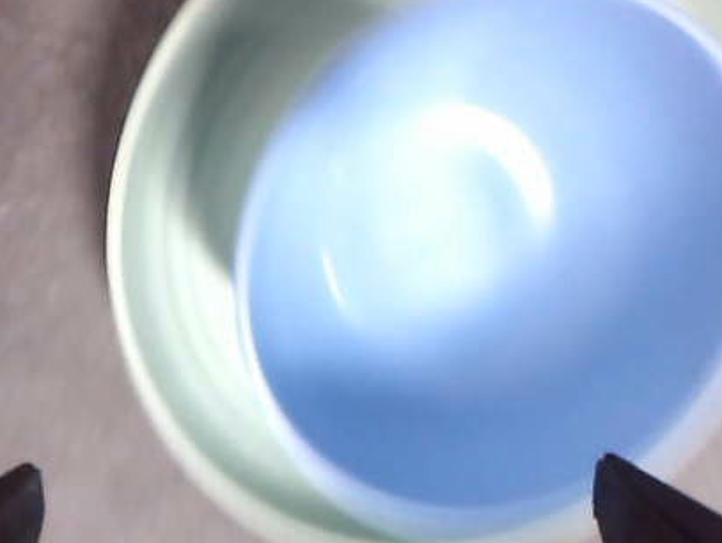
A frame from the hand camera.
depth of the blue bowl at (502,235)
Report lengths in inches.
9.5 in.

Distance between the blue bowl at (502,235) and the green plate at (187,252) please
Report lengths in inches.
Close to 3.7 in.

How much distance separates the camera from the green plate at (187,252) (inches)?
8.4 in from the camera.

